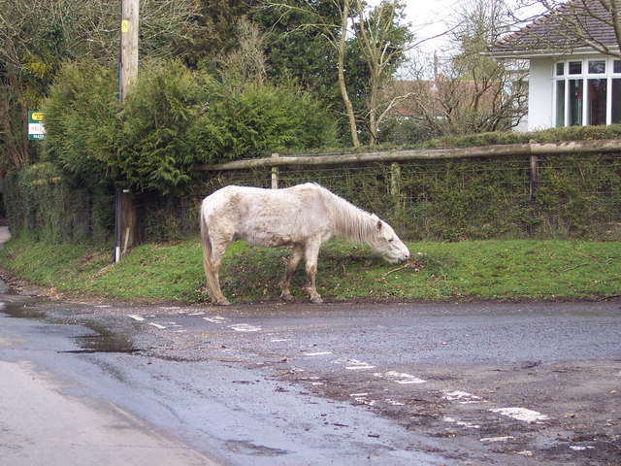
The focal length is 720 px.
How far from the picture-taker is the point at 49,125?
19.2 m

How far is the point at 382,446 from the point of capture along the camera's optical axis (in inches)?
195

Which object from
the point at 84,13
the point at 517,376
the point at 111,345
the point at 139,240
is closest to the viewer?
the point at 517,376

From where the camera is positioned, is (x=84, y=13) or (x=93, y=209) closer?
(x=93, y=209)

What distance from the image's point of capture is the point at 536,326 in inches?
368

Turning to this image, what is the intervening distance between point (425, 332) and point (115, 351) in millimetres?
3825

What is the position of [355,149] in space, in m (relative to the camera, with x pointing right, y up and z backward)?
(1.01, 1.87, -16.09)

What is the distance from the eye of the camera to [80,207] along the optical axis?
21.2 meters

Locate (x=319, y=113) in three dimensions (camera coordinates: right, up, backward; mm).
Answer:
(253, 3287, -19766)

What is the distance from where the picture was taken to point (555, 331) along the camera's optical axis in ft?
29.5

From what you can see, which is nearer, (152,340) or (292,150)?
(152,340)

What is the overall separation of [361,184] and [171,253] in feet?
15.4

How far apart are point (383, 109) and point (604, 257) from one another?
18302 mm

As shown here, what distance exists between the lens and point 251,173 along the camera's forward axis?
1723cm

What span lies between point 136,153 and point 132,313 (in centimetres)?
597

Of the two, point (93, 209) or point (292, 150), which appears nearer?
point (292, 150)

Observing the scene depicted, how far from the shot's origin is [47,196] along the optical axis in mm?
23594

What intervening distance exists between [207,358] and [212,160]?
1002cm

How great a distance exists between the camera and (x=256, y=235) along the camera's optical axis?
13.2m

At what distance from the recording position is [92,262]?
1864 cm

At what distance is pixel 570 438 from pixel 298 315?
651cm

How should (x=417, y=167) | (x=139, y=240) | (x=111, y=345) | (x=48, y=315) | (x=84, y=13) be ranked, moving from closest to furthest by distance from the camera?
(x=111, y=345), (x=48, y=315), (x=417, y=167), (x=139, y=240), (x=84, y=13)

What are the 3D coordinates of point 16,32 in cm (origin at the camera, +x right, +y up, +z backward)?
(-970, 662, -2381)
